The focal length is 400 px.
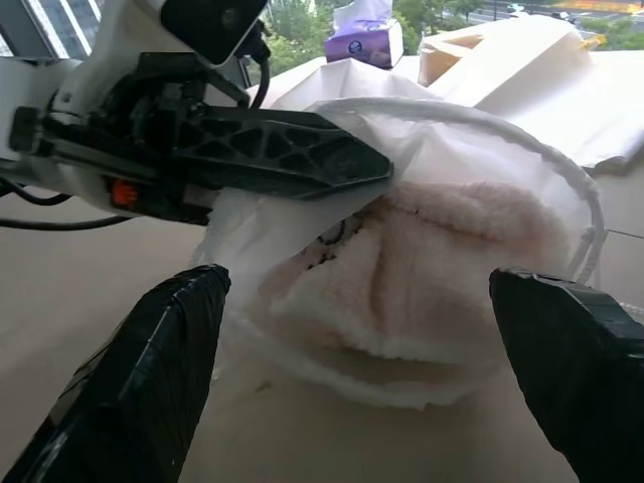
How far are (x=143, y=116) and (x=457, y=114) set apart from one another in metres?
0.104

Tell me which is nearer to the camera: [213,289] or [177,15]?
[213,289]

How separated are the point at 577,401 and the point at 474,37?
454 millimetres

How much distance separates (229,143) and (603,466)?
11.5 cm

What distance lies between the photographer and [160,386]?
0.201 ft

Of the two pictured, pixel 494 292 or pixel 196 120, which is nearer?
pixel 494 292

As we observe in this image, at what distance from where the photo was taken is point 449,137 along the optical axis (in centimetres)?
11.6

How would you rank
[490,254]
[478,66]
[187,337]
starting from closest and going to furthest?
[187,337] → [490,254] → [478,66]

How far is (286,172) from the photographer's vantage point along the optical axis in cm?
11.9

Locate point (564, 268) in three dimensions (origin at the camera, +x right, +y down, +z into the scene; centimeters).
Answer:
(7.1, 0.8, 11.4)

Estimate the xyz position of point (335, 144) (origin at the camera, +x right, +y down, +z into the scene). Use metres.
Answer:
(0.006, -0.027, 0.113)

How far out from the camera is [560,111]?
32.2 cm

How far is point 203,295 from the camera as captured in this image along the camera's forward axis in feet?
0.273

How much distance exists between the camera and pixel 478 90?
0.362 meters

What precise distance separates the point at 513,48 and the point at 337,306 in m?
0.376

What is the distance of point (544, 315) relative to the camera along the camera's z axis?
75 millimetres

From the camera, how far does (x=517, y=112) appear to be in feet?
1.124

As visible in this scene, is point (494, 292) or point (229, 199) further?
point (229, 199)

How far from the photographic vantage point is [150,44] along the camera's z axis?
0.140 metres

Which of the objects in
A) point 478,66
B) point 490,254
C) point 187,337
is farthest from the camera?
point 478,66

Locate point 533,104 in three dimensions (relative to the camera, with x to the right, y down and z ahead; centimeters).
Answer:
(18.9, -11.9, 34.3)

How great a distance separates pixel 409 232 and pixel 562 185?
47 millimetres

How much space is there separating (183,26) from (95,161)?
0.189 ft
